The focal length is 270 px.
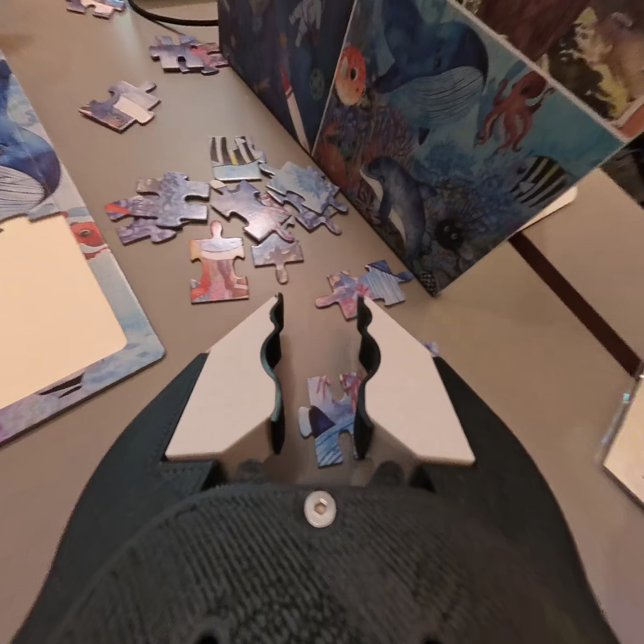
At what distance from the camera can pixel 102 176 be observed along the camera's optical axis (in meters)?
0.186

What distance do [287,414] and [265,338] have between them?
0.221 feet

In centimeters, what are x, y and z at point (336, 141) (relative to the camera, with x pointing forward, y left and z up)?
(19.8, -1.1, 13.3)

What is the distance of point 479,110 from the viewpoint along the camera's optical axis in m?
0.129

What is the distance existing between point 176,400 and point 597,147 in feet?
0.577

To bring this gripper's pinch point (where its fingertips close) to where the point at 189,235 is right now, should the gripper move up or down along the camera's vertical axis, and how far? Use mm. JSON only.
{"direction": "up", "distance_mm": 43}

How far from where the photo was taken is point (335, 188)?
21.4cm

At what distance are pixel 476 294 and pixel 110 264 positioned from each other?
247mm

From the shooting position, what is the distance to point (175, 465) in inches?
2.39

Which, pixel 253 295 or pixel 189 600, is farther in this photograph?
pixel 253 295

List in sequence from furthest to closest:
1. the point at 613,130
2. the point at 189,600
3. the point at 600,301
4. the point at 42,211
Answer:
the point at 600,301
the point at 42,211
the point at 613,130
the point at 189,600

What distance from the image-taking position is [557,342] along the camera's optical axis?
197mm

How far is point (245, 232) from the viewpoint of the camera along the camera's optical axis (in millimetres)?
190

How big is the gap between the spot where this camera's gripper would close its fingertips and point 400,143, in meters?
0.106

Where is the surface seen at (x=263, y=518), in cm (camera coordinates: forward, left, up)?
(4.9, 1.1, -3.5)

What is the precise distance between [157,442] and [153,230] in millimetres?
159

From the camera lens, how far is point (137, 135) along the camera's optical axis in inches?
8.04

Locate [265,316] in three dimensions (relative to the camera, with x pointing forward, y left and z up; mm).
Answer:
(112, 23, 2)

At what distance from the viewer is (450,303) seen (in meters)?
0.195

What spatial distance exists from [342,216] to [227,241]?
8.8 cm

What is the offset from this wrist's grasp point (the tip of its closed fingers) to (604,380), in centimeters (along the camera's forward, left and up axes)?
(3.9, -20.1, -5.6)

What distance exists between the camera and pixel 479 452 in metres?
0.064

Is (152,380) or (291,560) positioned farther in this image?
(152,380)

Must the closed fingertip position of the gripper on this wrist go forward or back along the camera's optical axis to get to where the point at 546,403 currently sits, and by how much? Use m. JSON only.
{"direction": "forward", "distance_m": 0.026}

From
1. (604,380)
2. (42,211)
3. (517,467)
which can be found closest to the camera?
(517,467)

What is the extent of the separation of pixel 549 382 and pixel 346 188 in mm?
201

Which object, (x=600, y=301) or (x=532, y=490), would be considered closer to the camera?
(x=532, y=490)
